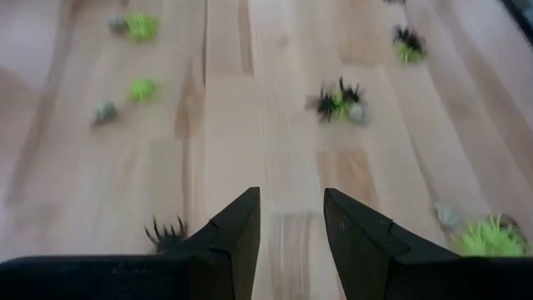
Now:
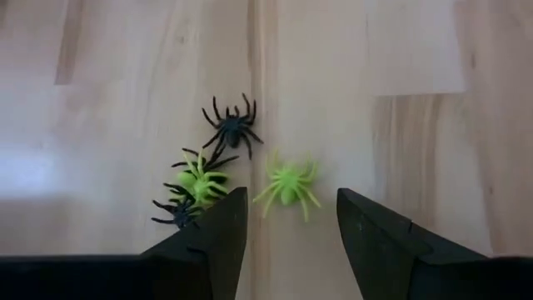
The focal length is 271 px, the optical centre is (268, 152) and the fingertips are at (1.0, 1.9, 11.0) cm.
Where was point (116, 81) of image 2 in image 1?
[65, 204]
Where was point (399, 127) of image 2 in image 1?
[285, 238]
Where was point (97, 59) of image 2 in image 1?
[50, 183]
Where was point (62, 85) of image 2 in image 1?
[13, 204]
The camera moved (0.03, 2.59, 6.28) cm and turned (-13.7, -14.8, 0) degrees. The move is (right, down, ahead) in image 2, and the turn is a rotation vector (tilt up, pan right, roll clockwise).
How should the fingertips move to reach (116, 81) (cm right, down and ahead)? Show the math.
In image 1: (65, 204)
Lens distortion: small
With the camera's turn undone = (65, 204) rotated by (13.7, 14.8, 0) degrees = (160, 136)
Disparity in y = 136 − 81 = 55 px
Pixels from centre = 136 − 152 = -16 px
Depth = (focal length × move down − pixels from centre × move ahead) / disparity = (271 × 2.59 − (-16) × 6.28) / 55 = (701.89 − (-100.48)) / 55 = 802.37 / 55 = 14.6 cm
Right of the camera = (x − centre x) × depth / focal length = (116 − 268) × 14.6 / 271 = -8.2 cm
Down from the camera = (y − centre y) × depth / focal length = (81 − 152) × 14.6 / 271 = -3.8 cm
From the fingertips = (right, down, depth) − fingertips = (-8.2, -3.8, 14.6) − (1.0, 1.9, 11.0) = (-9.2, -5.7, 3.6) cm
Between the fingers? no
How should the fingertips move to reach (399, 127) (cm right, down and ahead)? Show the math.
In image 1: (285, 238)
Lens distortion: small
With the camera's turn undone = (285, 238) rotated by (13.7, 14.8, 0) degrees = (356, 173)
Disparity in y = 173 − 127 = 46 px
Pixels from centre = 173 − 152 = 21 px
Depth = (focal length × move down − pixels from centre × move ahead) / disparity = (271 × 2.59 − 21 × 6.28) / 46 = (701.89 − 131.88) / 46 = 570.01 / 46 = 12.4 cm
Right of the camera = (x − centre x) × depth / focal length = (399 − 268) × 12.4 / 271 = 6.0 cm
Down from the camera = (y − centre y) × depth / focal length = (127 − 152) × 12.4 / 271 = -1.1 cm
From the fingertips = (right, down, depth) − fingertips = (6.0, -1.1, 12.4) − (1.0, 1.9, 11.0) = (5.0, -3.0, 1.4) cm
Between the fingers? no
